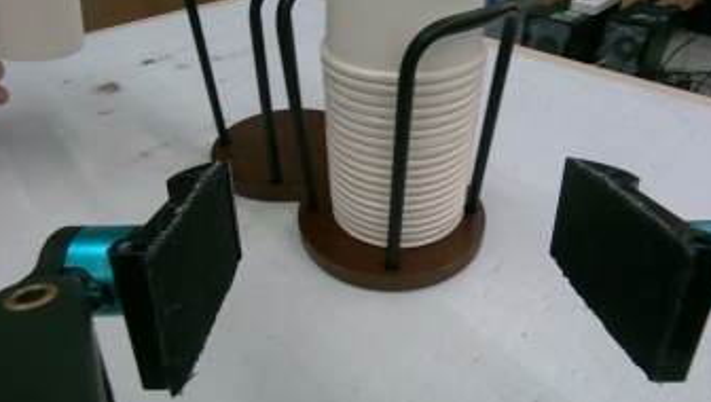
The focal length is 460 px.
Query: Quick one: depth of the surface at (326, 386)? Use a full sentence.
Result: Looking through the camera, the surface at (326, 386) is about 0.191 m away.
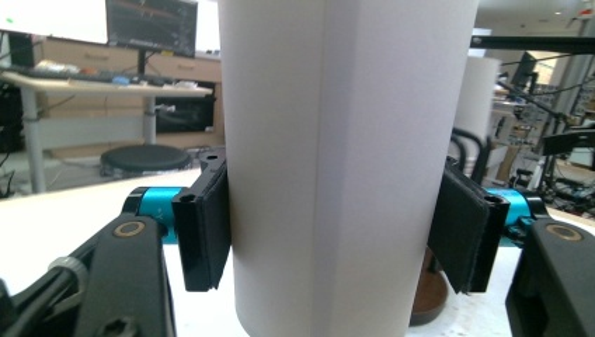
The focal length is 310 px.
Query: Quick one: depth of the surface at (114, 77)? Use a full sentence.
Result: Looking through the camera, the surface at (114, 77) is about 1.326 m away.
